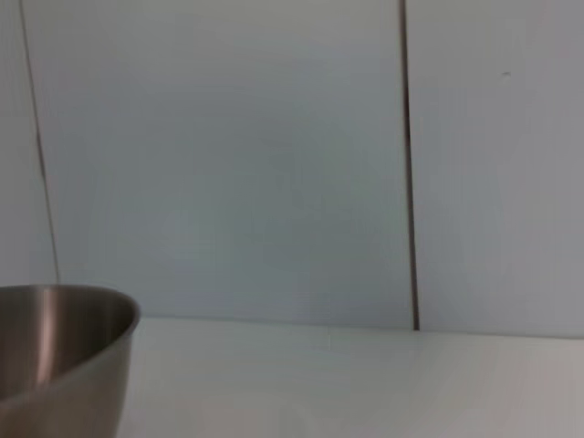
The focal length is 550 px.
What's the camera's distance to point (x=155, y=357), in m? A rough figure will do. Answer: 0.48 m.
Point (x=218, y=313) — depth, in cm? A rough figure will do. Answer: 56 cm.
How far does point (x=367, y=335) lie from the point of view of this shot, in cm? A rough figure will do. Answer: 49 cm.
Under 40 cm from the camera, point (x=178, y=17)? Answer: Nope.
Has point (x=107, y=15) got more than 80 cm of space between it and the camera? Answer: Nope.
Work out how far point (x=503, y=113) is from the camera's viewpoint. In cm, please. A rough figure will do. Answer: 42 cm.
